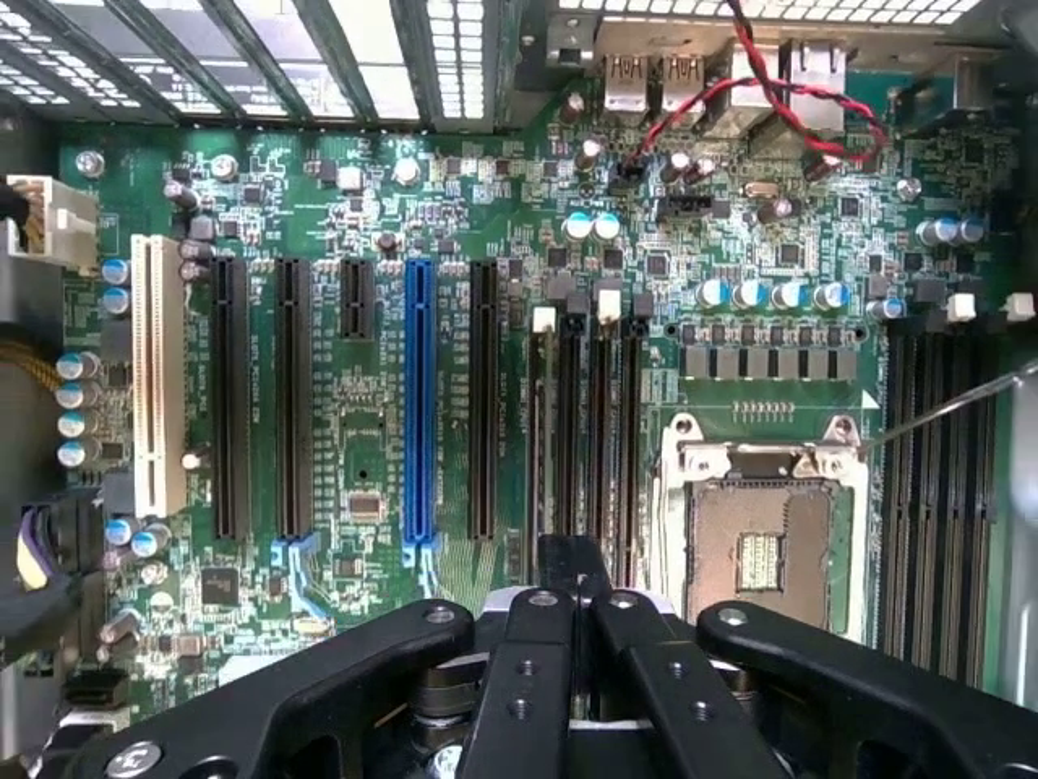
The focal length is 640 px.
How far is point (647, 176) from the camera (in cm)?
21.1
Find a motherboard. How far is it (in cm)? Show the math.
Position in the image: (394, 357)
Edges: (67, 424), (890, 353)
Apparent span = √((890 − 67)² + (424 − 353)²) = 826 px
Actual span ≈ 27.1 cm
Distance from the camera = focal length × actual span / apparent span = 640 × 27.1 / 826 = 21.0 cm
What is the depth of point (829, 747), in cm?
9.3
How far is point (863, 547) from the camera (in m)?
0.222
